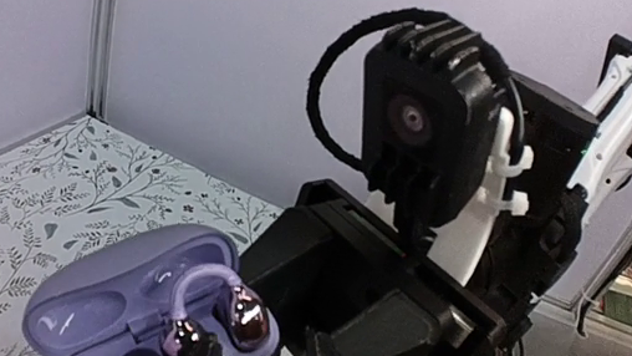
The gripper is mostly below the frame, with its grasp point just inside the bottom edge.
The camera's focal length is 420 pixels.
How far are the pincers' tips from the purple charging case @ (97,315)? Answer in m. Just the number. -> 0.044
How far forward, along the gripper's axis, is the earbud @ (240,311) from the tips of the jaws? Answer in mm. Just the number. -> 10
